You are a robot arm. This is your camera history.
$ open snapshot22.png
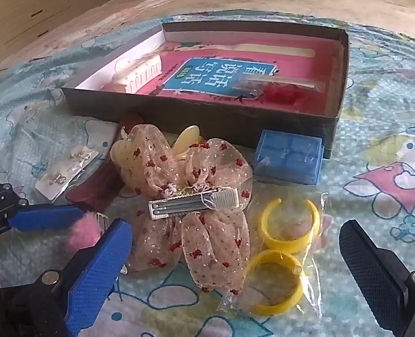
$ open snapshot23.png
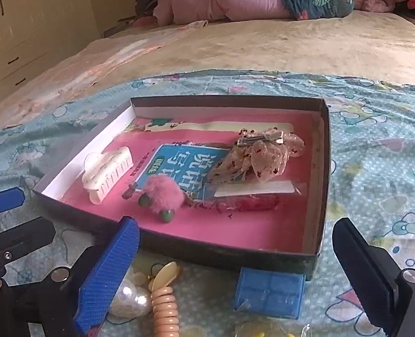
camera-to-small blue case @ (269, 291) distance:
14.7 cm
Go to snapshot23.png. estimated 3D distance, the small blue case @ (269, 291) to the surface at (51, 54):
271.7 cm
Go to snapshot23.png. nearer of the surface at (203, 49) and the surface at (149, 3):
the surface at (203, 49)
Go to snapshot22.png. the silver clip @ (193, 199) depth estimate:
13.4 cm
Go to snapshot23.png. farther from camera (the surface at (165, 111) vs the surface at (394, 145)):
the surface at (165, 111)
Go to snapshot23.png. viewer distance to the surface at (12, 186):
33.6 cm
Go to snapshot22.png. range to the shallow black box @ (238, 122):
18.5 cm
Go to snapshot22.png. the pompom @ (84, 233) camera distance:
14.2 cm
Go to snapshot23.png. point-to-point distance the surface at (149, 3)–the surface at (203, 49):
155.0 cm
